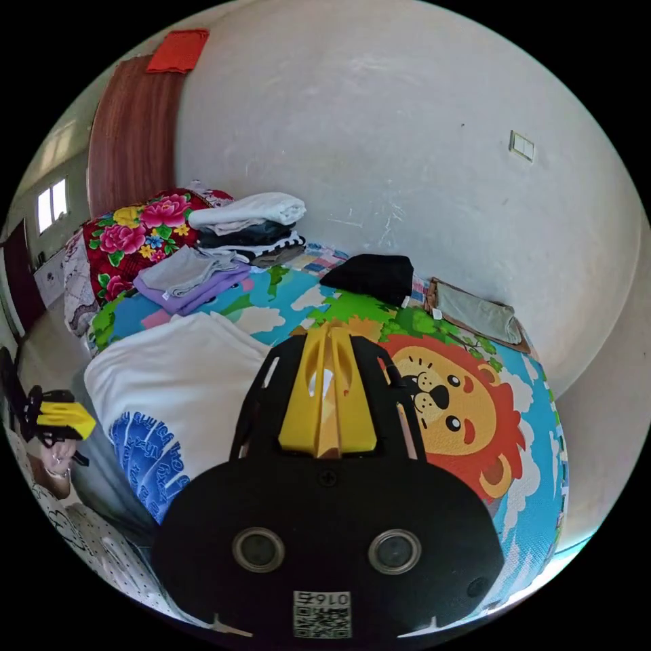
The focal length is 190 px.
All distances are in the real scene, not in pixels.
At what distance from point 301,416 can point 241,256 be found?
0.66m

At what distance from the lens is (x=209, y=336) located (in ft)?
1.09

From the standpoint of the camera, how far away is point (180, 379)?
0.25 m

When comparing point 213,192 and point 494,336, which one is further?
point 213,192

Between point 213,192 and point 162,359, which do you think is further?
point 213,192

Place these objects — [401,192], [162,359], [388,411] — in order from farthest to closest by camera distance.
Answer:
[401,192]
[162,359]
[388,411]

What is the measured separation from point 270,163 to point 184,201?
0.49 metres

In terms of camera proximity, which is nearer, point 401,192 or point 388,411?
point 388,411

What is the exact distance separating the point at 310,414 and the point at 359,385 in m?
0.02

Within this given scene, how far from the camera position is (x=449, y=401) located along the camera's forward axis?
12.56 inches

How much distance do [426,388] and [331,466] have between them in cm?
36.5

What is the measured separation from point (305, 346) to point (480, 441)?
38.8cm

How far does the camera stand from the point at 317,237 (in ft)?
2.95

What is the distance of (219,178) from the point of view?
34.04 inches

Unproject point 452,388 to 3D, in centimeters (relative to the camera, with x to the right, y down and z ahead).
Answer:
(26.9, 12.1, 34.4)

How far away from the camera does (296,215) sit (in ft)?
2.23

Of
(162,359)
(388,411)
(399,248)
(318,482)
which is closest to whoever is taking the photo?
(318,482)

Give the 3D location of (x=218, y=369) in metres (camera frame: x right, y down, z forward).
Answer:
(-0.179, 0.063, 0.282)

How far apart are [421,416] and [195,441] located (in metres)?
0.36

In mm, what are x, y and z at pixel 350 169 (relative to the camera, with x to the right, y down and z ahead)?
(105, -699, 645)

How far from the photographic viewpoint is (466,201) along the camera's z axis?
53.5 centimetres

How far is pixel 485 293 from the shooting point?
27.69 inches

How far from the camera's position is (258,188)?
0.84m
